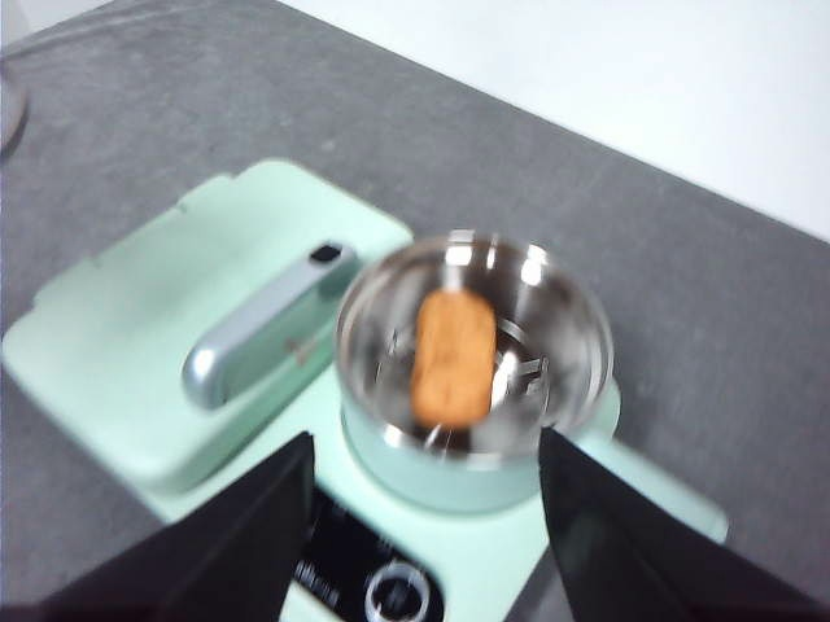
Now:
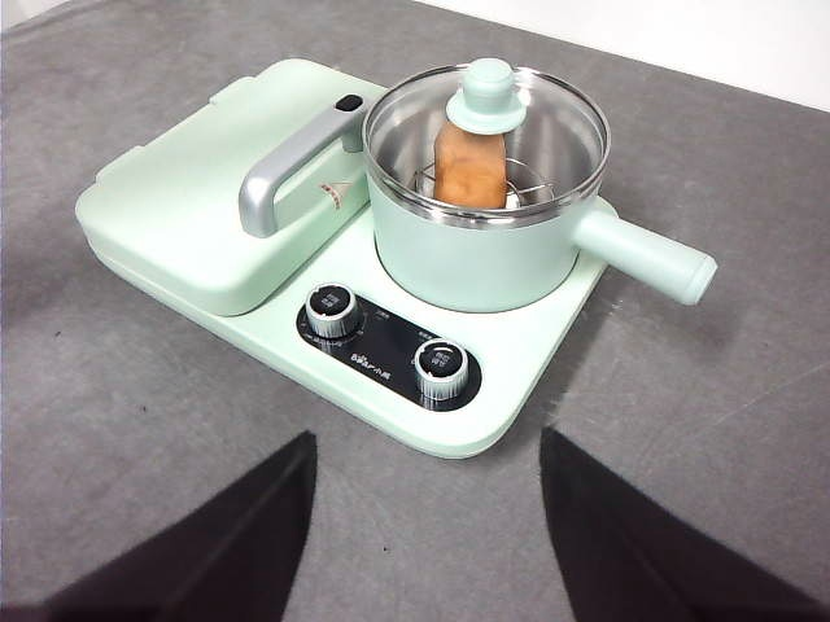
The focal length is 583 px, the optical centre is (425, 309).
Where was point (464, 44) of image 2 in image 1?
[472, 129]
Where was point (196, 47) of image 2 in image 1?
[181, 102]
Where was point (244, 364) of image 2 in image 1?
hidden
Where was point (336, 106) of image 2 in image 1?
[310, 257]
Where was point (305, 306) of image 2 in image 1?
hidden
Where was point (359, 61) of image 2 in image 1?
[357, 138]
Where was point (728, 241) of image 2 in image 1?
[736, 414]
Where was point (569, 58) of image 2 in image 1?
[583, 157]
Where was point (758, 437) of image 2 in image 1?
out of view
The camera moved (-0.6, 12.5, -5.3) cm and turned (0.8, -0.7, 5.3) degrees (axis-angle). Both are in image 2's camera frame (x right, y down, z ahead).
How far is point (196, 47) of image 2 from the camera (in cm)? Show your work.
In image 1: (181, 102)
Lens distortion: small
Corrected for the turn = (181, 102) rotated by (-0.8, 0.7, -5.3) degrees = (173, 135)
Shift in y = 135 - 47 = 88 px
Pixels from centre = 135 - 309 = -174 px
Depth = (focal length * move down - pixels from centre * move ahead) / shift = (583 * 12.5 - (-174) * (-5.3)) / 88 = (7287.5 - 922.2) / 88 = 6365.3 / 88 = 72.3 cm
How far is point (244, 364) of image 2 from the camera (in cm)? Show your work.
In image 1: hidden, so can't triangulate
Depth by eye ~ 44.0 cm
